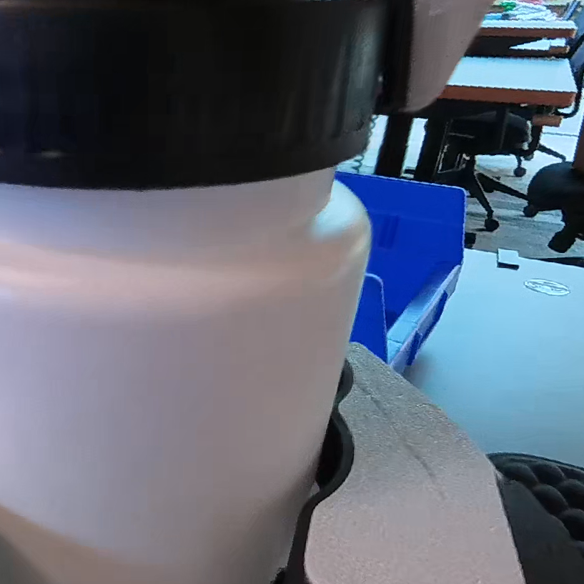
which one closer to camera, the spot at (21,63) or the spot at (527,151)? -> the spot at (21,63)
What's the range from the camera to the spot at (83,143)? -> about 56 mm
Camera distance of the spot at (354,177)? -> about 506 mm
Compare the spot at (228,432) with the spot at (531,317): which one is closer to the camera? -> the spot at (228,432)
Depth to the spot at (422,439), please. -> about 100 mm
What is the direct line distance between the spot at (21,63) and the spot at (527,151)? -> about 3645 mm
Can you measure the spot at (531,317) to the spot at (228,432)? -> about 510 mm
